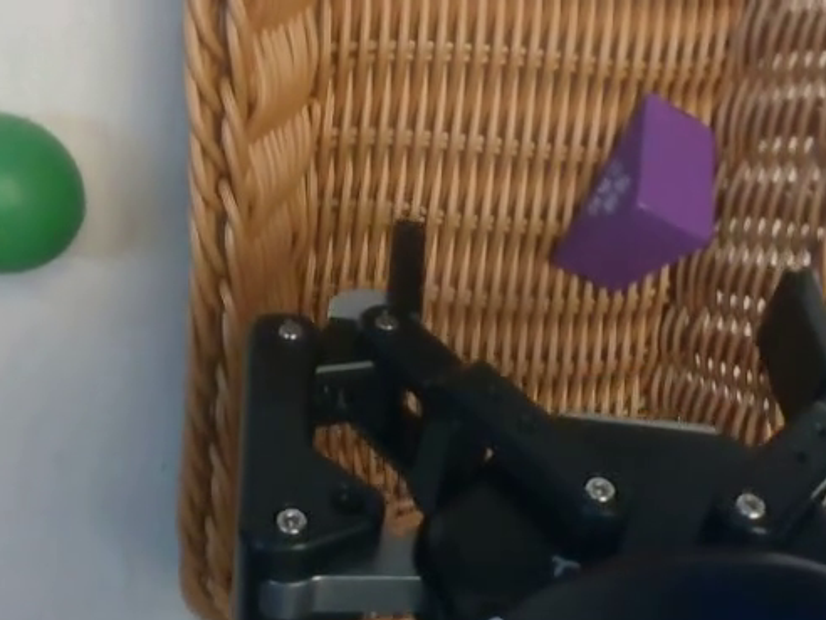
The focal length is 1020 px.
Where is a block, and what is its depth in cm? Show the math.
Location: (640, 194)
Opposite edges: (607, 287), (702, 123)
Apparent size = √((702 − 607)² + (287 − 123)²) = 190 px
Physical size ≈ 6.0 cm
Distance from the camera = focal length × physical size ÷ apparent size = 1020 × 6.0 ÷ 190 = 32.2 cm
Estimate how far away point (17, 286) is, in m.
0.319
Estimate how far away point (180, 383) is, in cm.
34.6
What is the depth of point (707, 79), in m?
0.327
